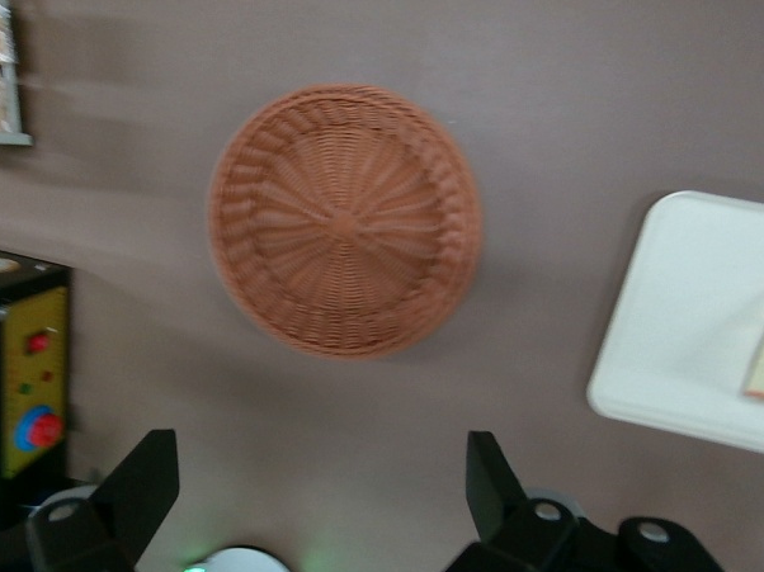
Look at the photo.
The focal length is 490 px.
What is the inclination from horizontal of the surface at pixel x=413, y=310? 46 deg.
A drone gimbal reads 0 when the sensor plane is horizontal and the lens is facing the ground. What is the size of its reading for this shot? 16 deg.
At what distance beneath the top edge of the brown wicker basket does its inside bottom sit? 1.9 inches.
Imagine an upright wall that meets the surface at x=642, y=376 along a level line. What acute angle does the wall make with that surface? 90 deg.
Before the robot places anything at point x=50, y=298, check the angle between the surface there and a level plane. 87 deg.
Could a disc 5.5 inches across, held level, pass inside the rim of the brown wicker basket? Yes.
